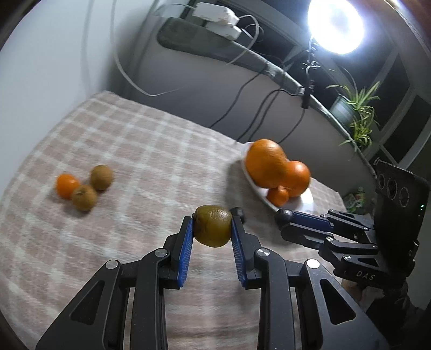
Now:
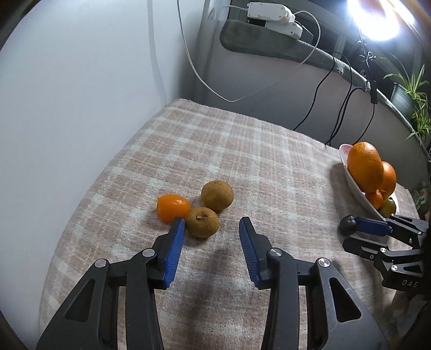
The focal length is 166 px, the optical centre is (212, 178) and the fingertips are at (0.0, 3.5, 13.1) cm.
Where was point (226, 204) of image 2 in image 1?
[105, 184]
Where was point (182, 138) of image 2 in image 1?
[91, 128]
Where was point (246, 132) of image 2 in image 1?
[151, 124]
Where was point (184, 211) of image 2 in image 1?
[75, 188]
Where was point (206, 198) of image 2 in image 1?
[90, 179]
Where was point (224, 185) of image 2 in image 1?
[104, 168]
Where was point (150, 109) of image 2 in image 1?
[75, 100]
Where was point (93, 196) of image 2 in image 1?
[19, 175]
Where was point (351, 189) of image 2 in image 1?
[250, 184]
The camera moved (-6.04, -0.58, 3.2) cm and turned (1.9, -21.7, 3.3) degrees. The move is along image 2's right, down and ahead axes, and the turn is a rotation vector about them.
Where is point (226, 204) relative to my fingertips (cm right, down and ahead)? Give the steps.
Same point in image 1: (105, 184)
Lens distortion: too large to triangulate
Estimated depth ≈ 14.4 cm
Right of the camera = (x − centre x) × depth / focal length = (226 − 212) × 14.4 / 166 = 1.2 cm
Down from the camera = (y − centre y) × depth / focal length = (204 − 178) × 14.4 / 166 = 2.3 cm
Offset = (right, down, depth) − fingertips = (1.2, 2.3, 14.4) − (0.0, 3.5, 13.1) = (1.2, -1.2, 1.3) cm
Between the fingers? no
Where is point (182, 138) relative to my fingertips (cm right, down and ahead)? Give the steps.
Same point in image 1: (91, 128)
Lens distortion: too large to triangulate
Estimated depth ≈ 21.4 cm
Right of the camera ≈ -4.0 cm
Down from the camera ≈ -5.3 cm
Offset = (right, down, depth) − fingertips = (-4.0, -5.3, 21.4) − (0.0, 3.5, 13.1) = (-4.0, -8.8, 8.3) cm
Between the fingers? no
